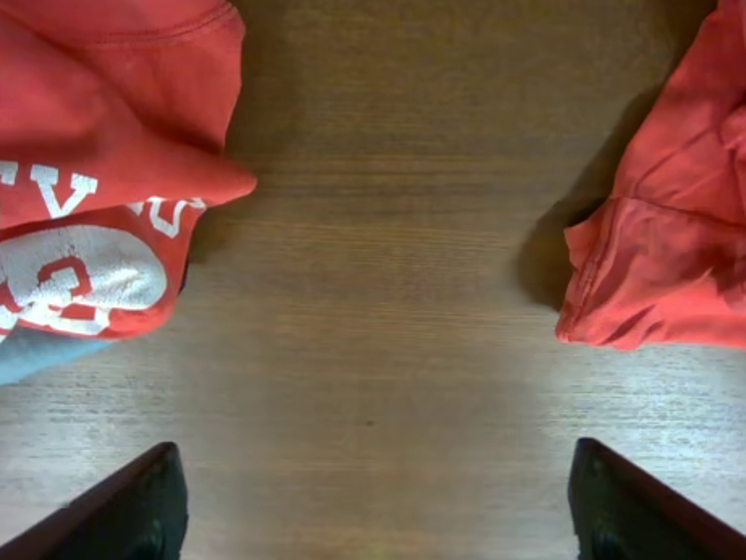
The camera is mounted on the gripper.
To grasp the pale blue garment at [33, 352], the jaws have to slide left.
The forward distance from the fingertips along the gripper's pointing direction to the pale blue garment is 12.9 cm.
